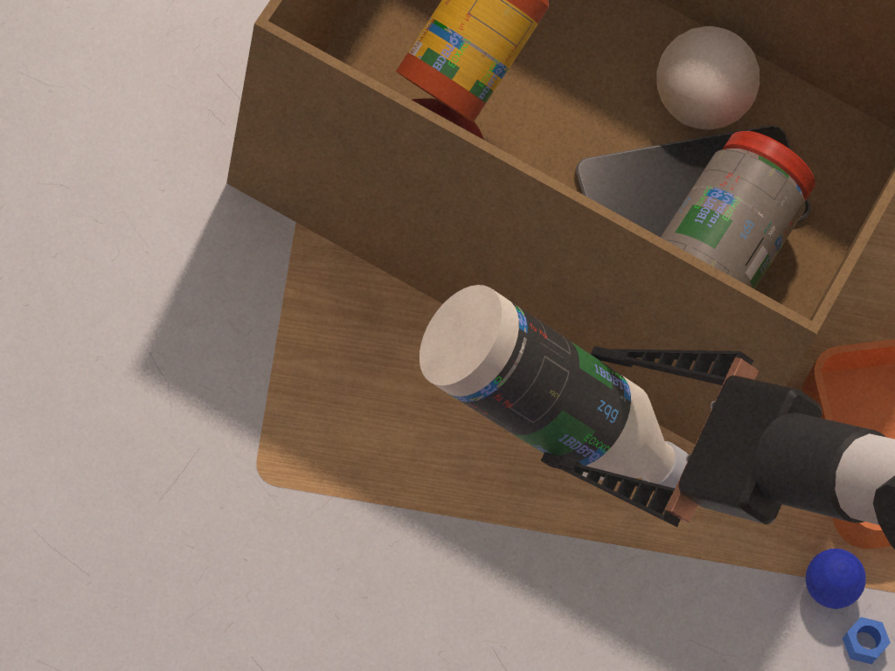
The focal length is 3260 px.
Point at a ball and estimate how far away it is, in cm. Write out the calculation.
Location: (836, 578)
Opposite edges: (806, 578), (865, 578)
Apparent span = 865 - 806 = 59 px
Real span: about 3.9 cm
Distance = focal length * real span / apparent span = 3260 * 3.9 / 59 = 215.5 cm
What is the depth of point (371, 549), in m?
2.14
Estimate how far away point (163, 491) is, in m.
2.14
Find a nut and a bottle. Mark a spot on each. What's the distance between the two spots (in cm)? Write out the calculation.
Nut: pixel (870, 629), depth: about 215.8 cm
Bottle: pixel (544, 388), depth: about 191.5 cm
Offset across the image: about 27.7 cm
Depth offset = 215.8 - 191.5 = 24.3 cm
Straight-line distance = sqrt(offset across the image^2 + depth offset^2) = sqrt(27.7^2 + 24.3^2) = 36.8 cm
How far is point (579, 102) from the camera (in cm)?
229.9
